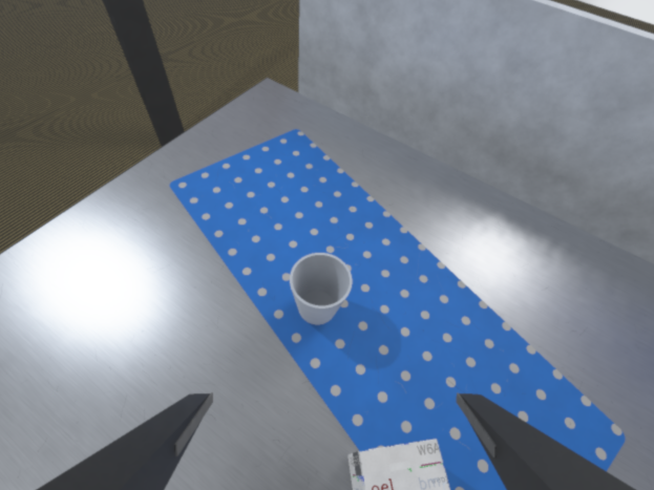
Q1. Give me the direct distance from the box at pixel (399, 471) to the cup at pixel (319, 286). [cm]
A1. 22.9 centimetres

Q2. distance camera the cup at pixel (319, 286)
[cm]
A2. 46.6 centimetres

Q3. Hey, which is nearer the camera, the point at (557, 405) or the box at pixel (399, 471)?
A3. the box at pixel (399, 471)

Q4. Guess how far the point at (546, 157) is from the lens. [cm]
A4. 66.5 centimetres

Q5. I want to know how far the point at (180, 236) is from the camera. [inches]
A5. 20.0 inches

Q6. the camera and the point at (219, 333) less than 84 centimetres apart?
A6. yes

